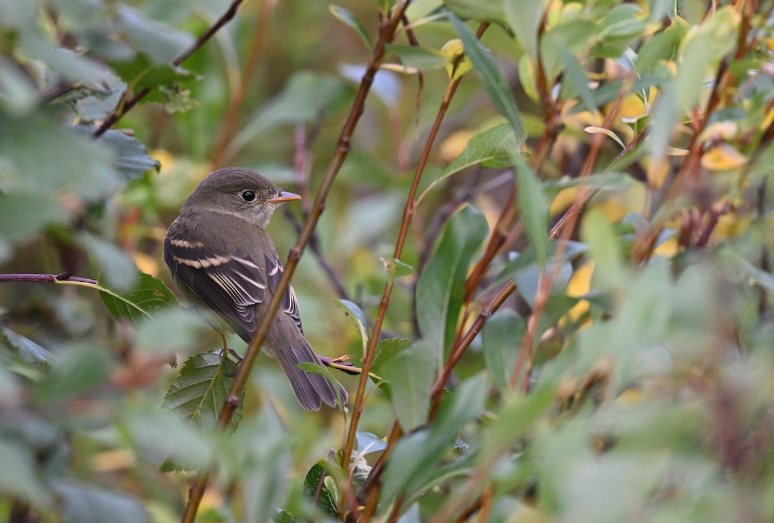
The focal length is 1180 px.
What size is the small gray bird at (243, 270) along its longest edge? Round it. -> About 12 centimetres
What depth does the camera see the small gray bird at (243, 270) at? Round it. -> About 57 centimetres
